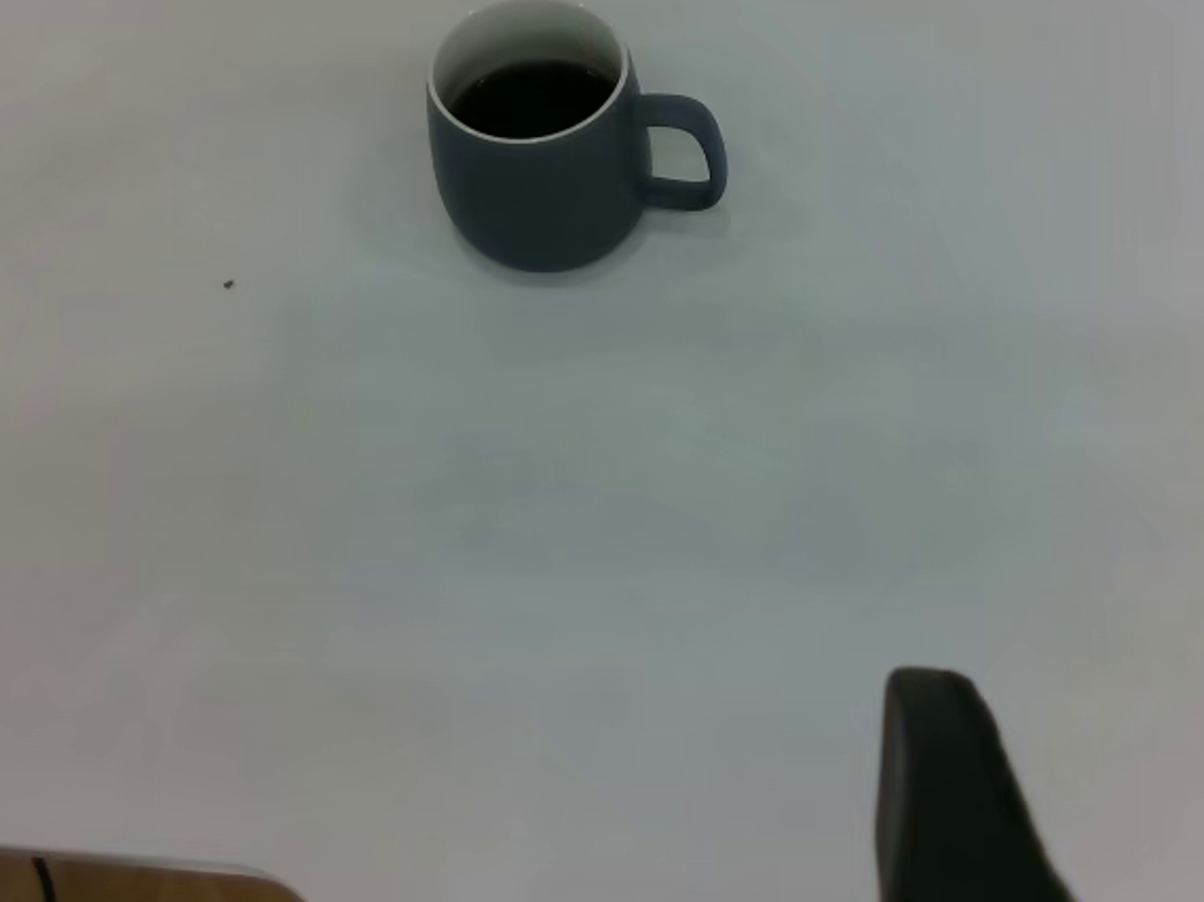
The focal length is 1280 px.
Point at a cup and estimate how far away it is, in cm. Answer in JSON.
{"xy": [531, 176], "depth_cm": 46.6}
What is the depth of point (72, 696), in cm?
42.9
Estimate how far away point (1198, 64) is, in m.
0.560
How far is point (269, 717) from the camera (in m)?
0.426
